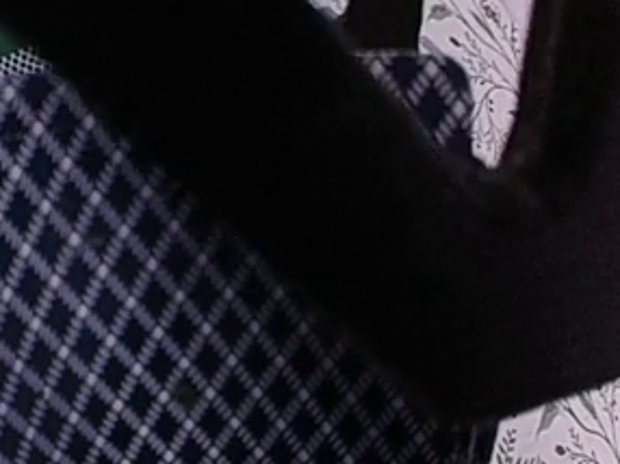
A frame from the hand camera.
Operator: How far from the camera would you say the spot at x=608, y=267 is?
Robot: 4.0 cm
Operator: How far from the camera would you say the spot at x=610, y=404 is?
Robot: 48.2 cm
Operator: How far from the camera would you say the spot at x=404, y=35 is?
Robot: 10.3 cm
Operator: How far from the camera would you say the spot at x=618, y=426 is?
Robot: 48.1 cm
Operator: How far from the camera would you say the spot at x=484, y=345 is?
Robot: 4.2 cm
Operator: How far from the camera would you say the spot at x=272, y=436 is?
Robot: 5.4 cm
